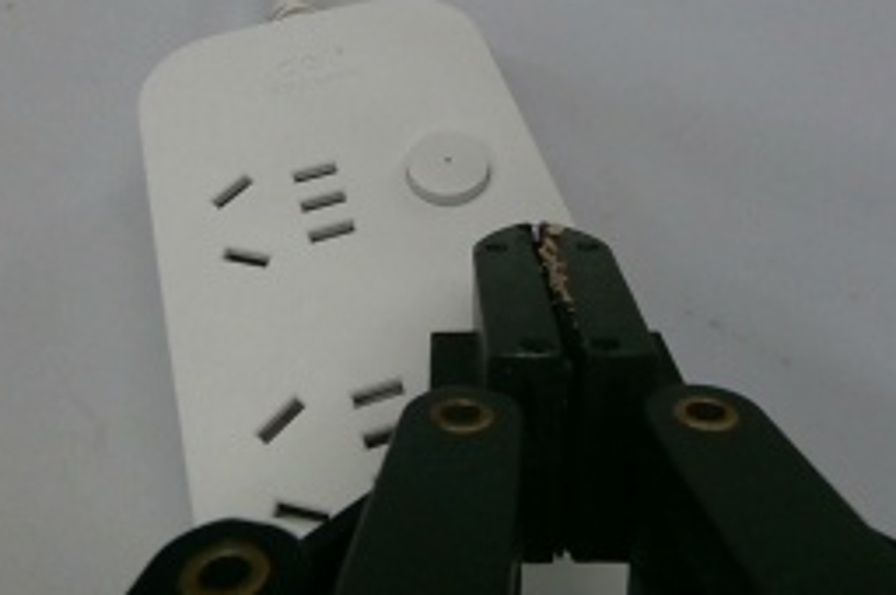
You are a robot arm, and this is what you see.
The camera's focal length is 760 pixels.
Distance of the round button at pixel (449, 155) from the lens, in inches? Approximately 5 in
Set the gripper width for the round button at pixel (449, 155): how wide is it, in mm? Approximately 14 mm
